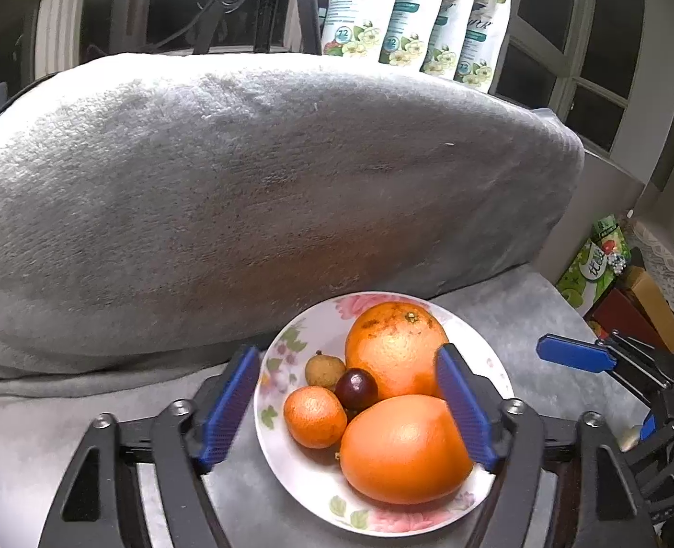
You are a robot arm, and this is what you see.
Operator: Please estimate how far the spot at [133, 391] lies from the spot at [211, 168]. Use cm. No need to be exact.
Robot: 17 centimeters
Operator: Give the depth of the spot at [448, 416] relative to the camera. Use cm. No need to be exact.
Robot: 13 centimeters
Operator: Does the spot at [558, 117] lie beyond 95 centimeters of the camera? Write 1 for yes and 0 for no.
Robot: 1
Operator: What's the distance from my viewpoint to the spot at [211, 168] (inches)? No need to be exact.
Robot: 4 inches
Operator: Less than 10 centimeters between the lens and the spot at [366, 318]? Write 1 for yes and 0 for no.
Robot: 0
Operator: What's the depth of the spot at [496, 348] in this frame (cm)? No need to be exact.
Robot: 24 centimeters
